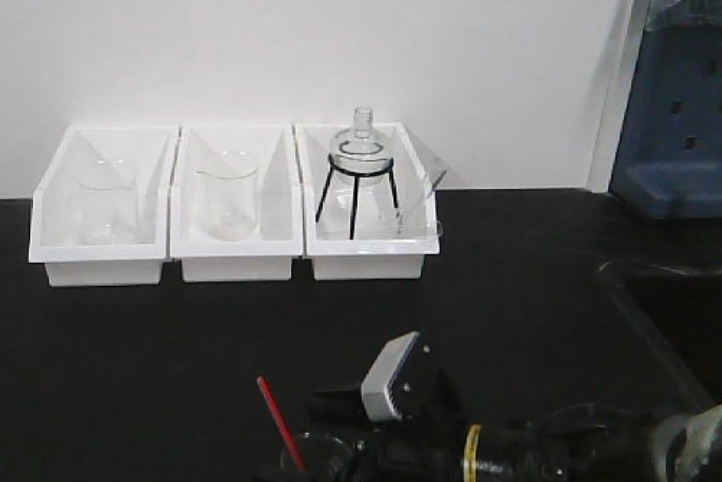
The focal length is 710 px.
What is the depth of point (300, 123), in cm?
100.3
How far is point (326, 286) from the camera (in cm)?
85.6
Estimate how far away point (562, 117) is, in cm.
102.8
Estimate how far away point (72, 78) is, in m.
0.962
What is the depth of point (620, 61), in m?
0.972
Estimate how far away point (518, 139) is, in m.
1.031
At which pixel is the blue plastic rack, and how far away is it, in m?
(673, 160), 1.016 m
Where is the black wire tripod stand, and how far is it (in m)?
(355, 189), 1.020 m
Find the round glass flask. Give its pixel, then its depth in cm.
(363, 147), 89.3 cm
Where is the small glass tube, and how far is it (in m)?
(428, 191), 0.837 m
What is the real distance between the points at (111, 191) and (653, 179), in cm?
75.9
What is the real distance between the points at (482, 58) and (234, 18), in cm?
34.3
